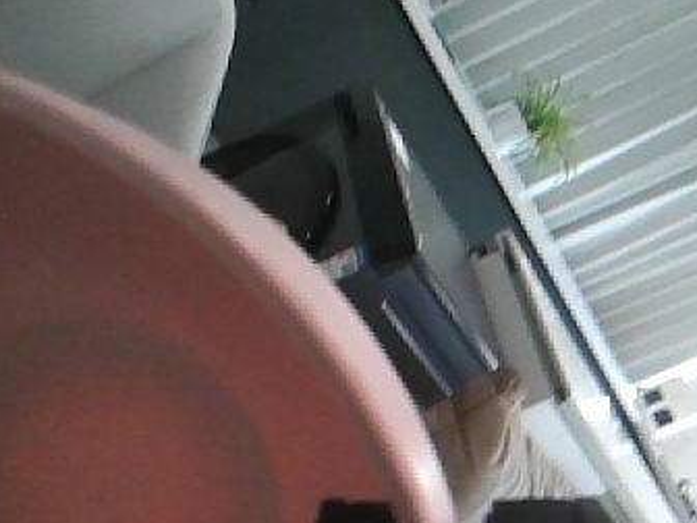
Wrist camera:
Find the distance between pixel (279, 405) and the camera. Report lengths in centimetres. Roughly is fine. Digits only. 14
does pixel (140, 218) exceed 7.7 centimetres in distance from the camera yes
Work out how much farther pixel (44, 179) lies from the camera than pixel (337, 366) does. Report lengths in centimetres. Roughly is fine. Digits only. 3
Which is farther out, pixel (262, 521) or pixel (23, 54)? pixel (23, 54)
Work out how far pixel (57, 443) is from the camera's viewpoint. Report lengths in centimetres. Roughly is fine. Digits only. 16
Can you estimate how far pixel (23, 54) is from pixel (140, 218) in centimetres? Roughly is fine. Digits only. 98
